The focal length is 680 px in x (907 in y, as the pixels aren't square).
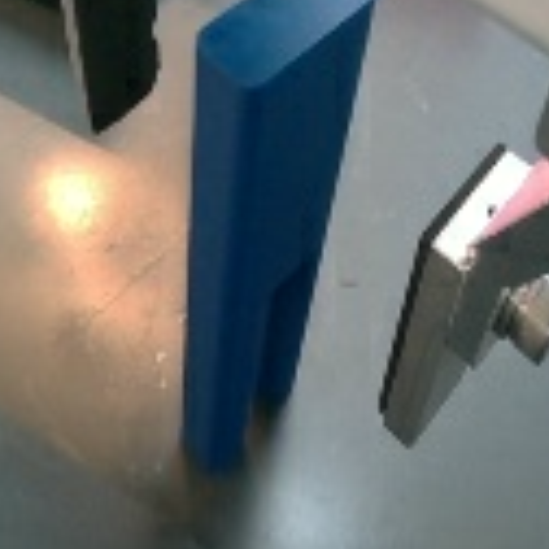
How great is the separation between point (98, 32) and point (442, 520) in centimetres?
13.3

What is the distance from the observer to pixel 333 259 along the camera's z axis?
23.4 cm

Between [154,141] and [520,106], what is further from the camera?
[520,106]

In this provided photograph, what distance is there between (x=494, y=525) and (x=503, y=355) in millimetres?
47

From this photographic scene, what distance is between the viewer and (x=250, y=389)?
163 millimetres

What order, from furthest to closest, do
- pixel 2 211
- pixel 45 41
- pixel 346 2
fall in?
pixel 45 41 > pixel 2 211 > pixel 346 2

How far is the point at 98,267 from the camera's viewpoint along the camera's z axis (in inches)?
8.65

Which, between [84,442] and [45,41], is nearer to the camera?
[84,442]

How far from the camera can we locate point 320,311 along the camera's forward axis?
0.729 feet

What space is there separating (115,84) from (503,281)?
10.7cm

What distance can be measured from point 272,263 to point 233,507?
0.063 metres

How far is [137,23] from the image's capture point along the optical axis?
0.556 feet

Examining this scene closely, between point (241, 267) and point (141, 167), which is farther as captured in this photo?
point (141, 167)

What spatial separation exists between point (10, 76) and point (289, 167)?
16.9cm

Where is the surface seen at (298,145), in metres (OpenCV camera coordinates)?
(0.004, -0.018, 0.135)

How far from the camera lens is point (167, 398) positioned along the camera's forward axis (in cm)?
19.8

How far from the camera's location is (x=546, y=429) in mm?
211

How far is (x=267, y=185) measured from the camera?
13.0 centimetres

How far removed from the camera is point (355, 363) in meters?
0.214

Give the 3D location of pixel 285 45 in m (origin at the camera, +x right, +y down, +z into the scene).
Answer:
(0.002, -0.029, 0.121)

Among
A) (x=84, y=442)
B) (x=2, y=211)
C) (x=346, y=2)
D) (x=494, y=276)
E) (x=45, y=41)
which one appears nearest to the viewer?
(x=494, y=276)

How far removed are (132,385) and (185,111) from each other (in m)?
0.096

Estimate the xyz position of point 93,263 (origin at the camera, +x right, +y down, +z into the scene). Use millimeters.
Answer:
(-60, -3, 221)
